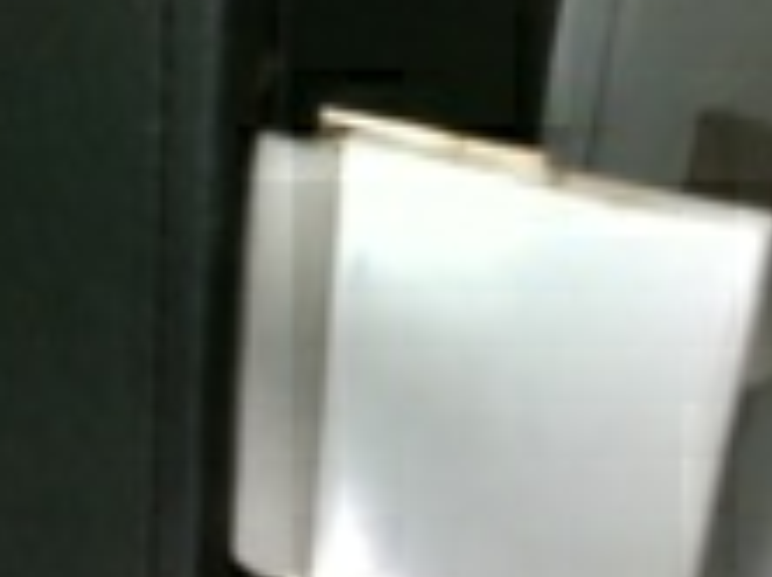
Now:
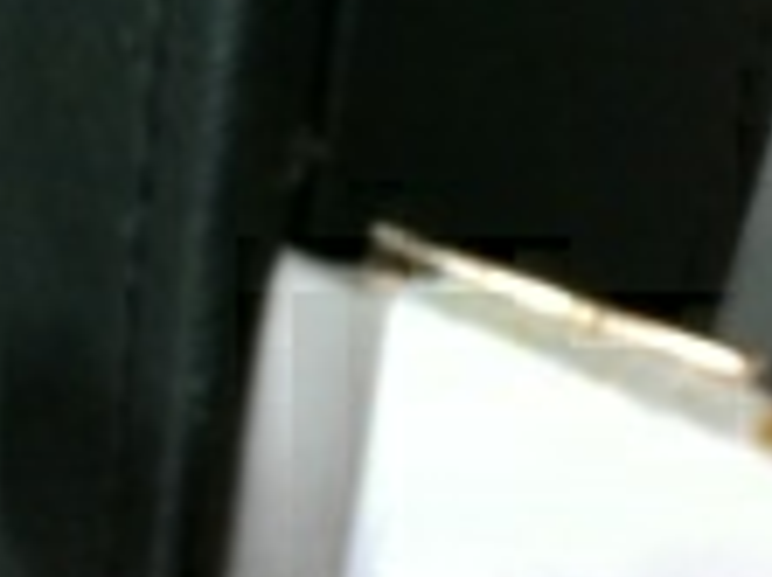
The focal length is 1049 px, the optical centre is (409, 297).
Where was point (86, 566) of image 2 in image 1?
[136, 367]
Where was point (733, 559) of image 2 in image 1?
[541, 247]
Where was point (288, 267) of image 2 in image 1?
[265, 143]
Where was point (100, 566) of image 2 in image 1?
[148, 363]
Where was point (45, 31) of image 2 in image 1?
[66, 3]
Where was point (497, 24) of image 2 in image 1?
out of view
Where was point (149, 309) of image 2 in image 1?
[174, 180]
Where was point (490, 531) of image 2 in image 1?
[415, 266]
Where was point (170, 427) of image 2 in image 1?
[198, 254]
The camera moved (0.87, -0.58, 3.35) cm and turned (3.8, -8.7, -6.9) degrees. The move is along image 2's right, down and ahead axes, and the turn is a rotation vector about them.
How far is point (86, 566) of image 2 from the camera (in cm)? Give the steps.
In image 1: (136, 367)
Lens distortion: small
With the camera's turn undone = (136, 367) rotated by (-3.8, 8.7, 6.9) degrees = (289, 411)
Disparity in x = 289 - 86 = 203 px
Pixels from centre = 289 - 409 = -120 px
Depth = (focal length * move right - pixels from centre * move ahead) / disparity = (1049 * 0.87 - (-120) * 3.35) / 203 = (912.63 - (-402)) / 203 = 1314.63 / 203 = 6.5 cm
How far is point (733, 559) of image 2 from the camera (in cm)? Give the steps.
In image 1: (541, 247)
Lens distortion: small
With the camera's turn undone = (541, 247) rotated by (-3.8, 8.7, 6.9) degrees = (708, 343)
Disparity in y = 343 - 559 = -216 px
Pixels from centre = 343 - 297 = 46 px
Depth = (focal length * move down - pixels from centre * move ahead) / disparity = (1049 * (-0.58) - 46 * 3.35) / (-216) = (-608.42 - 154.1) / (-216) = -762.52 / (-216) = 3.5 cm
